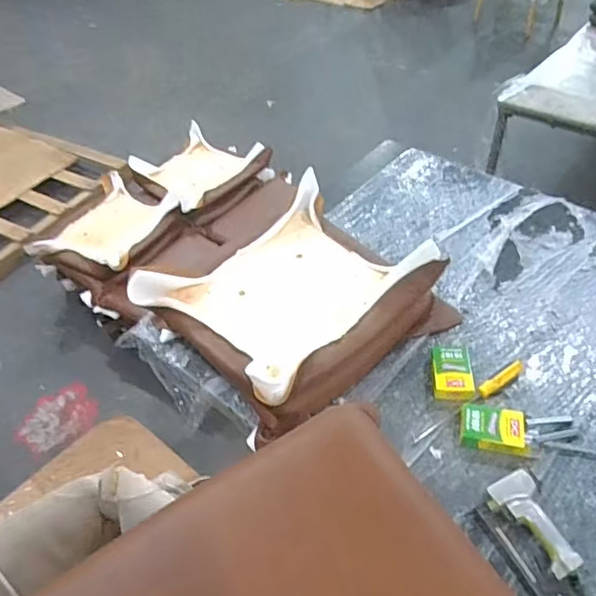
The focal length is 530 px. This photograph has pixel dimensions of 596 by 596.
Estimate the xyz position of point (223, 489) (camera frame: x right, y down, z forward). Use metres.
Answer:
(-0.077, 0.196, 0.549)

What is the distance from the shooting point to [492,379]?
3.564 feet

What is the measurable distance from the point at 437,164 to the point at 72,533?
1.447 meters

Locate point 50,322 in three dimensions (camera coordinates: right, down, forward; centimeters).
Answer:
(-104.6, 10.3, 226.0)

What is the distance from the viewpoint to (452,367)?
3.600 feet

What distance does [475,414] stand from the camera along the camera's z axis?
3.356ft

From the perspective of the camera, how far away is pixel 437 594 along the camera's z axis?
46.8 centimetres

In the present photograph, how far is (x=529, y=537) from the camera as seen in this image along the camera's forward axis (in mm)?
880

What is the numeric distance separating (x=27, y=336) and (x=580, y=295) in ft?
6.717

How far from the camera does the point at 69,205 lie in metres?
2.711

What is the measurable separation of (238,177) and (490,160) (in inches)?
44.49

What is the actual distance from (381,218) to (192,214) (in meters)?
1.008

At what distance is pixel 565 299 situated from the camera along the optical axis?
1.246m

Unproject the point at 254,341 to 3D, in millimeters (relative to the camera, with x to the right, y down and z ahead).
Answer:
(-89, 89, 1091)

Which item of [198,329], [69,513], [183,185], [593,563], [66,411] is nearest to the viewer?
[69,513]

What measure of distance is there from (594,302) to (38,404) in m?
1.911

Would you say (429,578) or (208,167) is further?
(208,167)

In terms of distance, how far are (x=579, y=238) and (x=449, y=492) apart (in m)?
0.805

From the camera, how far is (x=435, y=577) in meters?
0.478

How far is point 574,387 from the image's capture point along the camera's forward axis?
1.084 metres

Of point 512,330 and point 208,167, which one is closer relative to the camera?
point 512,330

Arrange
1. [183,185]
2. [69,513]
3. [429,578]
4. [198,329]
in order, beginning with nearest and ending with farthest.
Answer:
[429,578], [69,513], [198,329], [183,185]

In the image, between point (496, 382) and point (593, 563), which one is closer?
point (593, 563)
